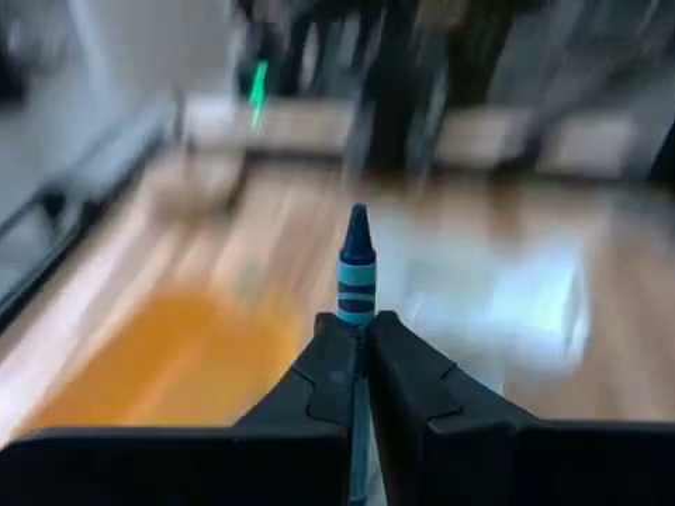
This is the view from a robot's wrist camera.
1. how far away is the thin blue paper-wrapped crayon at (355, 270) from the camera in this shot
Around 3.9 in.
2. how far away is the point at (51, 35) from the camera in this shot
Around 146.3 in.
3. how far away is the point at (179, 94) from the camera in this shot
Around 19.1 in.
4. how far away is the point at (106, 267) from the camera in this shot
Around 20.8 in.
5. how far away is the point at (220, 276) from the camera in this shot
Around 20.3 in.
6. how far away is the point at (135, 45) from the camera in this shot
Around 17.5 in.
